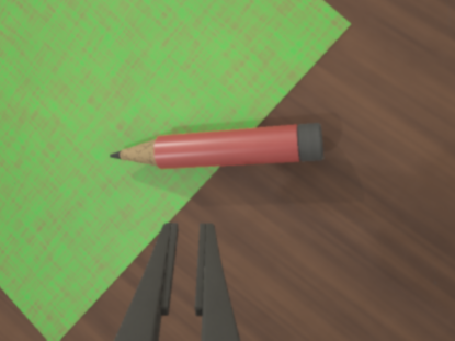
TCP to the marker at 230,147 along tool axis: 4 centimetres
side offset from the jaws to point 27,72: 10 centimetres left
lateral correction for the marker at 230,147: right
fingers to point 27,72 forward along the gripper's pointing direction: 10 centimetres
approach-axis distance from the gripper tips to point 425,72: 5 centimetres
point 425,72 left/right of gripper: right
